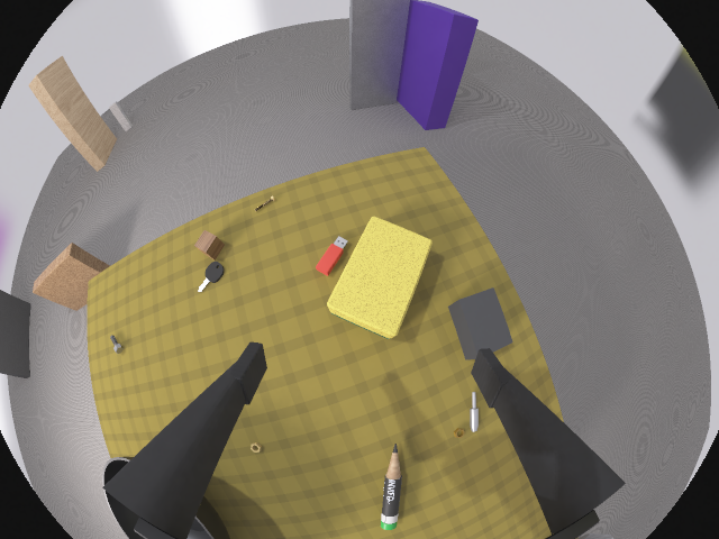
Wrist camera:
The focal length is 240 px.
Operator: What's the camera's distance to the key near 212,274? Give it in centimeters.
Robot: around 24.7 cm
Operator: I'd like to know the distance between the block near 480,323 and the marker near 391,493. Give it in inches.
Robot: around 7.3 in
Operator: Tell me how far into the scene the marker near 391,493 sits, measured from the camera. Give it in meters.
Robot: around 0.159 m
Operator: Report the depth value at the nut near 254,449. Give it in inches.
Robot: around 7.1 in
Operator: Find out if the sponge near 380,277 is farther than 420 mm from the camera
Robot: no
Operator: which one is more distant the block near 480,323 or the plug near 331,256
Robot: the plug
